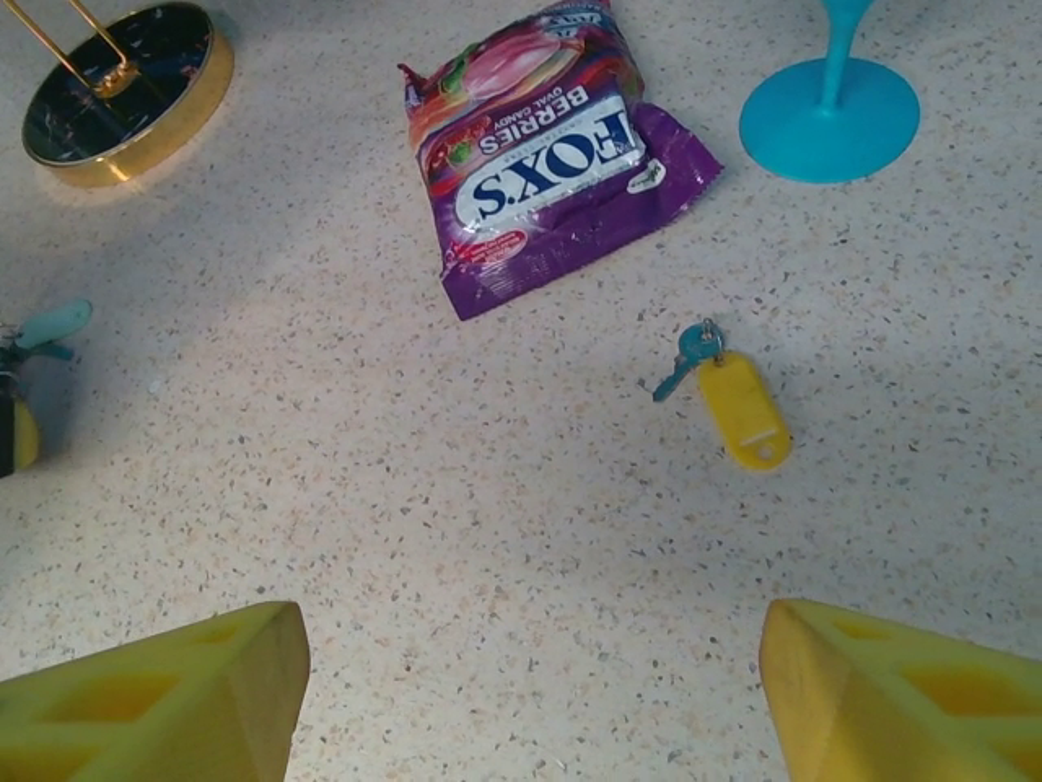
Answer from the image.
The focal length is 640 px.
Where would the purple candy packet be in the camera's coordinate system (x right, y down, z forward)? Give x, y, z in cm. Answer: [1.4, -10.6, 27.9]
how far is the yellow tag from the camera along each axis (x right, y down, z forward)? give three numbers in cm. Answer: [8.3, 0.3, 24.1]
